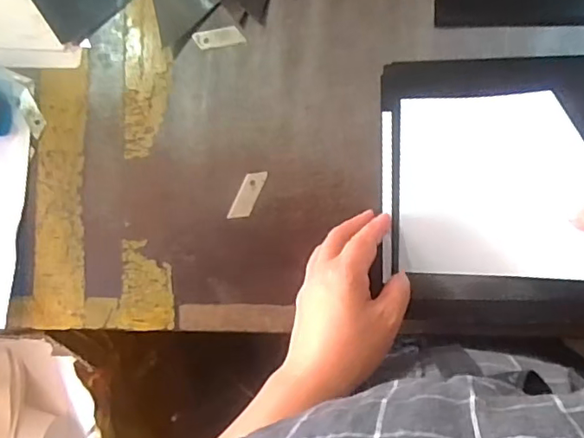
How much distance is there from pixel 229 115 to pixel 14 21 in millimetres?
234

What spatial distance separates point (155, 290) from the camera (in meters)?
0.49

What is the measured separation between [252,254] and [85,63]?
249 mm

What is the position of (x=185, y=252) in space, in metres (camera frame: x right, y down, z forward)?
(-0.095, 0.030, 0.490)

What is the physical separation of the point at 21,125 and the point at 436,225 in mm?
407

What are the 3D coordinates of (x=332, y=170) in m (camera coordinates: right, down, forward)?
(0.036, -0.042, 0.466)

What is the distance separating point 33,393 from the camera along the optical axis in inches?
39.64

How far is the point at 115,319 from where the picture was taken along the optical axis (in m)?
0.49

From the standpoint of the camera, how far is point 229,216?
18.93 inches

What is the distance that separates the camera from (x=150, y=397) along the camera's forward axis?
81.6cm

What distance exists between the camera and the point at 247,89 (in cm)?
49.0

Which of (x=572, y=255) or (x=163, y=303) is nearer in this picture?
(x=572, y=255)

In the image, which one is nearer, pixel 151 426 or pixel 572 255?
pixel 572 255

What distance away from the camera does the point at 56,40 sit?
1.741 feet

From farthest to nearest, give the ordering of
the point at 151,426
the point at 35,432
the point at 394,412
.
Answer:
1. the point at 35,432
2. the point at 151,426
3. the point at 394,412

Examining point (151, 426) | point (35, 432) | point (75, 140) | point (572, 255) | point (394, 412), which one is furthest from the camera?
point (35, 432)

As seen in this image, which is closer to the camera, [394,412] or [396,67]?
[394,412]

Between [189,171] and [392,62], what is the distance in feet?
0.67

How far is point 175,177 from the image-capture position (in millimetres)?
495

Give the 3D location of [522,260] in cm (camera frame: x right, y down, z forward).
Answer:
(18.4, 3.3, 41.7)

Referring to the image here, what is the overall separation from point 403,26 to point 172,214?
0.27m

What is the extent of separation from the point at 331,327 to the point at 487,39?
28.9cm

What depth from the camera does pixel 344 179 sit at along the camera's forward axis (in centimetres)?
46.2
